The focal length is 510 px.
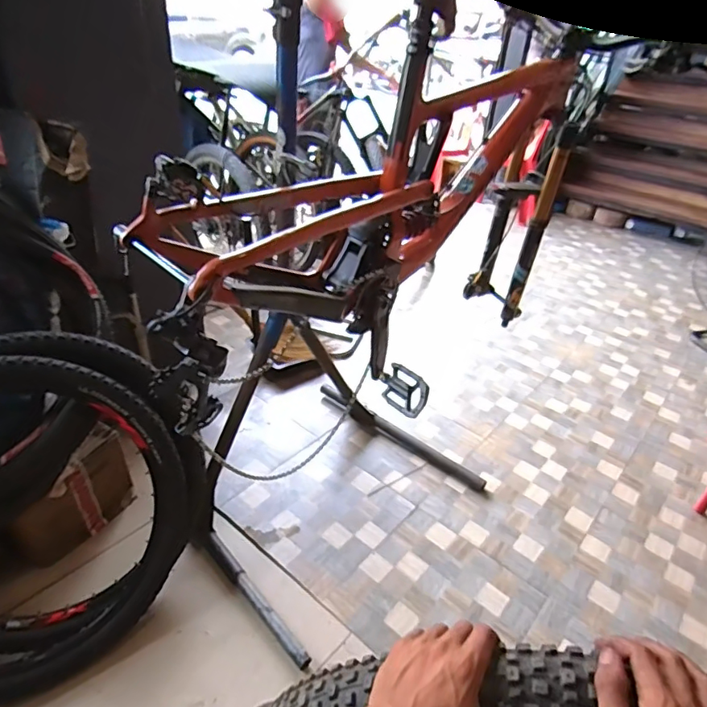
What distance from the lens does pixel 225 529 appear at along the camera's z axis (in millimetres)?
1359

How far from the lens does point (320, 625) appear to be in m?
1.171

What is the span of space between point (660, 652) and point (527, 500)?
1.134m

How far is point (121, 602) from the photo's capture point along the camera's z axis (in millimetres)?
1114

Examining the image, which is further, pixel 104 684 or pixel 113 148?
pixel 113 148

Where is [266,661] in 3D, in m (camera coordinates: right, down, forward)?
(-0.188, 0.669, 1.106)

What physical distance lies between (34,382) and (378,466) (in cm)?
96.9

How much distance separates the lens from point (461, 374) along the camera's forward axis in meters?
2.099

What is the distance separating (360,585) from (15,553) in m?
0.794

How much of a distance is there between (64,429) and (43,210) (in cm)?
56.9

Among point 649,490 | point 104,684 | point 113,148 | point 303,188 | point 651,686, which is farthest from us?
point 649,490

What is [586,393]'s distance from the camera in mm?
2013

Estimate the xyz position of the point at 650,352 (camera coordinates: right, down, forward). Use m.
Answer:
(1.371, -0.006, 2.355)

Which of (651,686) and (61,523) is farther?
(61,523)

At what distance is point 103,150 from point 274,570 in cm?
121.6

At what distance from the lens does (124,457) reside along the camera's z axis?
54.05 inches

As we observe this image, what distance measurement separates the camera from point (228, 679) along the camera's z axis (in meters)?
1.073

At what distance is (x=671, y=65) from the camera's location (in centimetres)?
97.7

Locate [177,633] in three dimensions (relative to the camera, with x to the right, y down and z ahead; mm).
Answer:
(-385, 612, 1115)

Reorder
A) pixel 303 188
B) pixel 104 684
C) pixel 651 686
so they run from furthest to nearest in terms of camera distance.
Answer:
1. pixel 104 684
2. pixel 303 188
3. pixel 651 686

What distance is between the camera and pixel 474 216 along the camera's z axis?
8.960 ft

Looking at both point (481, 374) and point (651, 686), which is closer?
point (651, 686)

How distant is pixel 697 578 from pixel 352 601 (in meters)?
0.924
